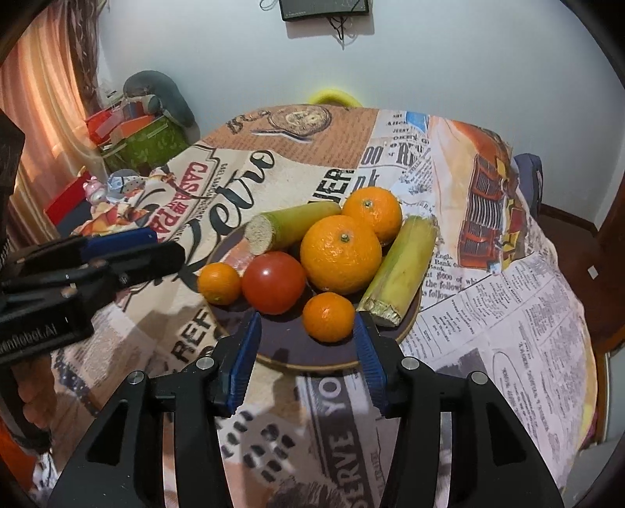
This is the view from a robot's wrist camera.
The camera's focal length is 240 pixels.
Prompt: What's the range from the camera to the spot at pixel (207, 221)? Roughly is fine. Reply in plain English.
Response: In camera coordinates, the spot at pixel (207, 221) has a depth of 29 centimetres.

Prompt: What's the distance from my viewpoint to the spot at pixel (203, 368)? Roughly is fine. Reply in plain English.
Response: The z-distance from the camera to the spot at pixel (203, 368) is 7 centimetres.

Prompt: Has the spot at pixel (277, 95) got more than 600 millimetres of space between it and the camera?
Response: yes

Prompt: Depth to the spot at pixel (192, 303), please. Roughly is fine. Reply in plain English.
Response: Relative to the camera, the spot at pixel (192, 303) sits at a depth of 21 centimetres.

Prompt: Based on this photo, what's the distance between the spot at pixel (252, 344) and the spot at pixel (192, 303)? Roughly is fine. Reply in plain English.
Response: The straight-line distance between the spot at pixel (252, 344) and the spot at pixel (192, 303) is 15 centimetres.

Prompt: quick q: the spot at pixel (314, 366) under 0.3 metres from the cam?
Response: yes

